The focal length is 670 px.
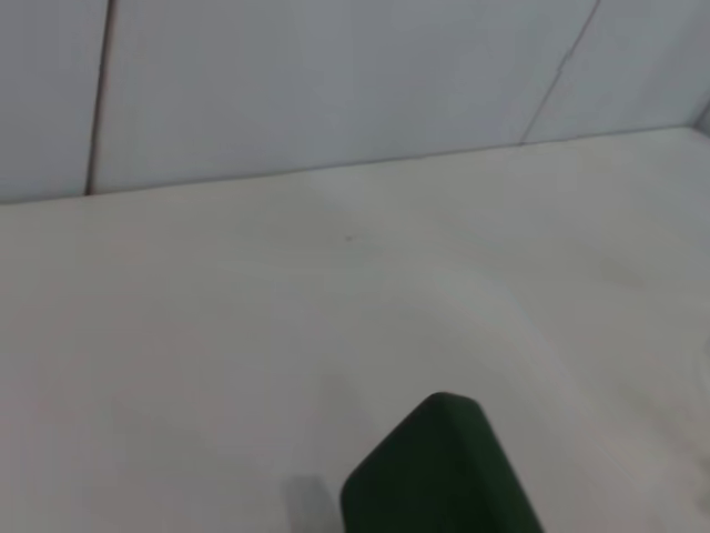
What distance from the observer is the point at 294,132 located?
414 mm

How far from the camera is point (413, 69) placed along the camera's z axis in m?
0.444

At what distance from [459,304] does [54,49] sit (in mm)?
246

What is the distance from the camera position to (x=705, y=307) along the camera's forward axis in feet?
1.638

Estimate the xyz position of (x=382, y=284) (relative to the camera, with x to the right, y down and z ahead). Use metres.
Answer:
(0.020, 0.009, 0.386)

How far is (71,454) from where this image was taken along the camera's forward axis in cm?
24.2

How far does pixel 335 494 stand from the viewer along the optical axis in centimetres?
26.8

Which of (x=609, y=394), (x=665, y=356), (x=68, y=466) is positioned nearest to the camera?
(x=68, y=466)

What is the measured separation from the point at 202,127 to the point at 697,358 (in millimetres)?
341

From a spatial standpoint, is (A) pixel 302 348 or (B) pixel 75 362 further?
(A) pixel 302 348

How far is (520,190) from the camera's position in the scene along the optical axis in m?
0.548

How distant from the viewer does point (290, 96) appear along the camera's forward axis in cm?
39.0

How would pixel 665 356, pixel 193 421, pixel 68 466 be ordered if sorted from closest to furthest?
pixel 68 466 < pixel 193 421 < pixel 665 356

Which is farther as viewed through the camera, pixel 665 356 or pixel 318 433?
pixel 665 356

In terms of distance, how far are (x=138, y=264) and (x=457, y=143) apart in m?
0.304

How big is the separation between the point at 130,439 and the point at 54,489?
1.26 inches

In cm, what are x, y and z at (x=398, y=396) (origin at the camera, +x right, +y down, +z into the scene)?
(2.4, 6.1, 32.1)

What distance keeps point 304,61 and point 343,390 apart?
186 mm

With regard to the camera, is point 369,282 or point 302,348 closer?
point 302,348

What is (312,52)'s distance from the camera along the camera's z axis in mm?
378

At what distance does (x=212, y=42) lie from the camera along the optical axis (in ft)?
1.090

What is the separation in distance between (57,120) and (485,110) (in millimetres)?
335

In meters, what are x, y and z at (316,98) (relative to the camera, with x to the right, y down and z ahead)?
(-0.018, -0.103, 0.405)
